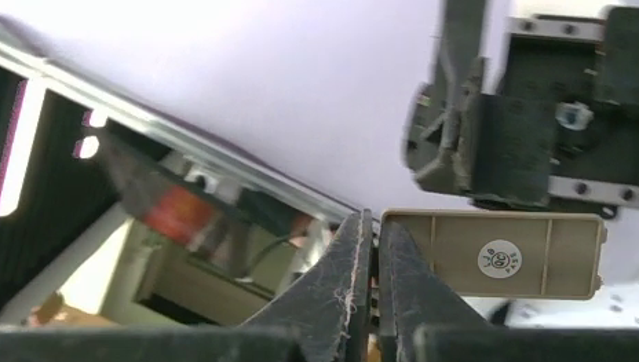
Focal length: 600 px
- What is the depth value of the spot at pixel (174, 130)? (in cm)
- 78.7 centimetres or so.
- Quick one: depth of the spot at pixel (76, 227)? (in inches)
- 179.2 inches.
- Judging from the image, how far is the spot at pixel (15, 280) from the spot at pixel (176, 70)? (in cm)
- Roughly 383.3 centimetres.
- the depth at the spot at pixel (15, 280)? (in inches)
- It's about 160.9 inches away.
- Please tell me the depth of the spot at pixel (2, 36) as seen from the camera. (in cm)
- Around 77.9 centimetres.
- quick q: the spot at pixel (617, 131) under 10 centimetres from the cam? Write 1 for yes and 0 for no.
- 0
